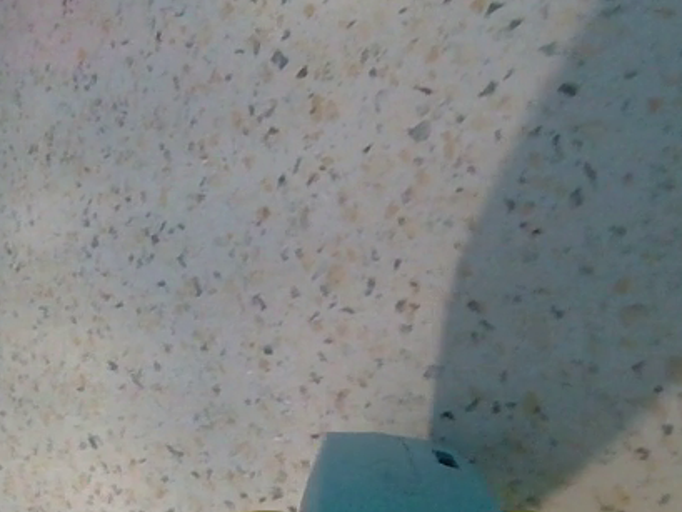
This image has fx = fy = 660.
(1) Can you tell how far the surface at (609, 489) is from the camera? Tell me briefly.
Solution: The estimated depth of the surface at (609, 489) from the camera is 95 millimeters.
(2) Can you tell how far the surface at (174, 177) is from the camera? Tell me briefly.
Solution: The estimated depth of the surface at (174, 177) from the camera is 165 millimeters.
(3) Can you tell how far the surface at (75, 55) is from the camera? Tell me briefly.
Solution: The estimated depth of the surface at (75, 55) from the camera is 195 millimeters.
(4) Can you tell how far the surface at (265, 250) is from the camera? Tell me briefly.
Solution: The estimated depth of the surface at (265, 250) from the camera is 144 millimeters.
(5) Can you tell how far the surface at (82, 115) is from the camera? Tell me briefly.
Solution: The estimated depth of the surface at (82, 115) from the camera is 194 millimeters.
